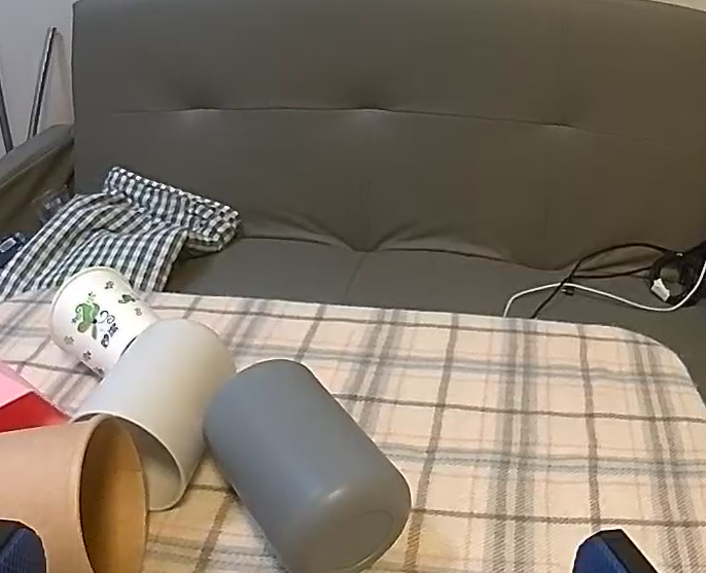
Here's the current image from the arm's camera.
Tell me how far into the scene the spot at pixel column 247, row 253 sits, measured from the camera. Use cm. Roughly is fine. 104 centimeters
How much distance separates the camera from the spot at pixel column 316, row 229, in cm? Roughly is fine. 108 centimeters
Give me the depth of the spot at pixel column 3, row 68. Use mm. 1219 millimeters
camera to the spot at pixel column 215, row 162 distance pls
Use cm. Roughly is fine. 108 centimeters
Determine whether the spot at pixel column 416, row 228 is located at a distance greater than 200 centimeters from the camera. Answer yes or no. no
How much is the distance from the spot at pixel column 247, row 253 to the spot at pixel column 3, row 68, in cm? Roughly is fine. 77 centimeters
